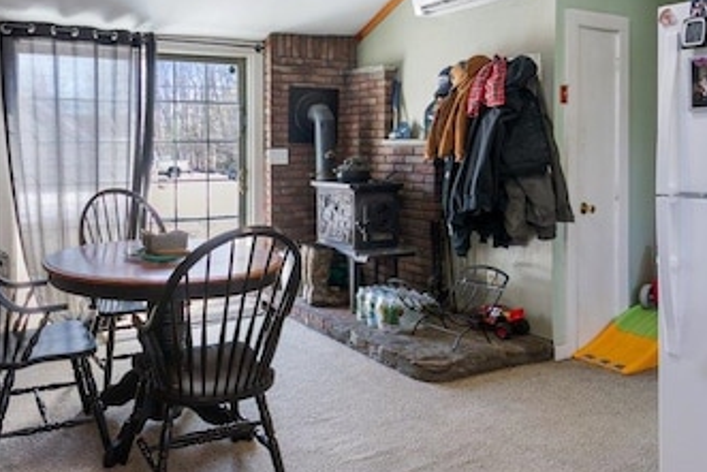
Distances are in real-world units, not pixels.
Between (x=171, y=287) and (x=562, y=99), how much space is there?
102 inches

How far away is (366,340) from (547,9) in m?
2.14

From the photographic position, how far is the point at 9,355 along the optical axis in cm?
231

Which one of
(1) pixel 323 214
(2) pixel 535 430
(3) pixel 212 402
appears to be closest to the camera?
(3) pixel 212 402

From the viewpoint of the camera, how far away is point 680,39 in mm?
1902

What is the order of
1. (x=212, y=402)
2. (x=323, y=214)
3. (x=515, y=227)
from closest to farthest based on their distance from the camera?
(x=212, y=402) → (x=515, y=227) → (x=323, y=214)

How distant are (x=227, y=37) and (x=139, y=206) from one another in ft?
5.28

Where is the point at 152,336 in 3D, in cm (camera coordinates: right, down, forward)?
(-66, 32, 204)

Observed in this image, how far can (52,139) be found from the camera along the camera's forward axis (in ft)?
13.1

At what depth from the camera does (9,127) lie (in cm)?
382

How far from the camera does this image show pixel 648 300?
422cm

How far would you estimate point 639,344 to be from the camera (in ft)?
12.9

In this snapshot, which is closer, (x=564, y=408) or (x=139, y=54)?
(x=564, y=408)

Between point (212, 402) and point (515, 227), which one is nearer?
point (212, 402)

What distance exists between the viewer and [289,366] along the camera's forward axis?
3648mm

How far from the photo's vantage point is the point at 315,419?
2.99 metres

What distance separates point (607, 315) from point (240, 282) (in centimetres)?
274

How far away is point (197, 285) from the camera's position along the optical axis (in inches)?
83.7

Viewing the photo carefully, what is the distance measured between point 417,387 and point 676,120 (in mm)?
1917

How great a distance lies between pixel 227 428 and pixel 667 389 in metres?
1.40

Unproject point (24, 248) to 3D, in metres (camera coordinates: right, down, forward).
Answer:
(-2.16, 0.09, 3.95)

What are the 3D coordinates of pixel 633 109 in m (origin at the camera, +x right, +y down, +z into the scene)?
(1.69, -0.79, 4.09)

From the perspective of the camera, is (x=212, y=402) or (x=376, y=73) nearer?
(x=212, y=402)
